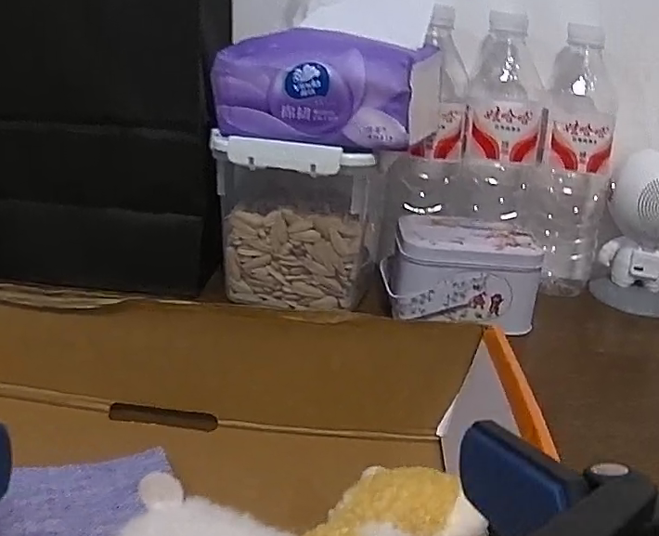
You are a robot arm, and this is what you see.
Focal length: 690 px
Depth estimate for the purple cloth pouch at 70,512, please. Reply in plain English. Measured from the camera, the purple cloth pouch at 70,512 is 271 millimeters away.
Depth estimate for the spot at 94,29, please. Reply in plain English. Measured from the camera, the spot at 94,29 is 458 millimeters away.
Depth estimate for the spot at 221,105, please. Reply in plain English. Measured from the camera, the spot at 221,105 is 460 millimeters away.
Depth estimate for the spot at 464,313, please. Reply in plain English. Measured from the camera, the spot at 464,313 is 488 millimeters away.
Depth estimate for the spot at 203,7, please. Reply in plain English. Measured from the camera, the spot at 203,7 is 447 millimeters away.
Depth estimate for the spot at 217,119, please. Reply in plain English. Measured from the camera, the spot at 217,119 is 481 millimeters away.
